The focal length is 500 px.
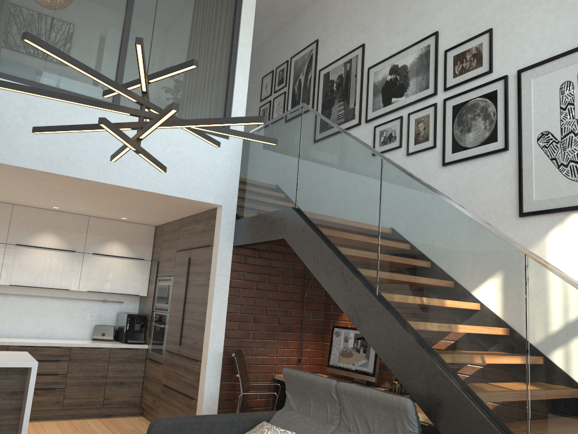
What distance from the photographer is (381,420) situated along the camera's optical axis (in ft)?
9.41

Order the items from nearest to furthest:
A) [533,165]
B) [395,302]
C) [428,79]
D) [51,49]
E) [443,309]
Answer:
[51,49]
[443,309]
[395,302]
[533,165]
[428,79]

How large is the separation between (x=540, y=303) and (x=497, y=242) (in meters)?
0.38

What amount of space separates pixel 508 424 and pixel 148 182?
3.55 meters

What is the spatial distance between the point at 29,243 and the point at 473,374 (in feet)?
17.3

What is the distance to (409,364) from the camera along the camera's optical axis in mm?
2909

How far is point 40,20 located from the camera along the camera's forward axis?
4376 mm

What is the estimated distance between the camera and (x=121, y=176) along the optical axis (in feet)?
15.0

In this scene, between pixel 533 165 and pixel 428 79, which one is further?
pixel 428 79

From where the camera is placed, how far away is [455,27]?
4.64 metres

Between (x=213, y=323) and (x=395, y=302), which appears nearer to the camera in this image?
(x=395, y=302)

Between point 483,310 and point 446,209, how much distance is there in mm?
622

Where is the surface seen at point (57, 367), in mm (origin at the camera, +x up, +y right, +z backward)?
(-1718, -2647, -5718)

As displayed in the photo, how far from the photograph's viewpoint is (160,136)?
15.8 feet

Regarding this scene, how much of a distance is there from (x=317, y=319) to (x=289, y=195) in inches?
70.3

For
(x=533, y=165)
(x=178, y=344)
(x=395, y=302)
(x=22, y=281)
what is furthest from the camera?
(x=22, y=281)

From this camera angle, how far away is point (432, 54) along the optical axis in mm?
4823

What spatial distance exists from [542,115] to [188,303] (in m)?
3.81

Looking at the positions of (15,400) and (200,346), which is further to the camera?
(200,346)

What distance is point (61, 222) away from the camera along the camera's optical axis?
617cm

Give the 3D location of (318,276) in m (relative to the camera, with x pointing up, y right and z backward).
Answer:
(-0.45, 0.22, -3.80)

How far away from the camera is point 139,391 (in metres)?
6.19

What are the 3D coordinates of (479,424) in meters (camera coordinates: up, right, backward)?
(-1.02, 0.94, -2.48)
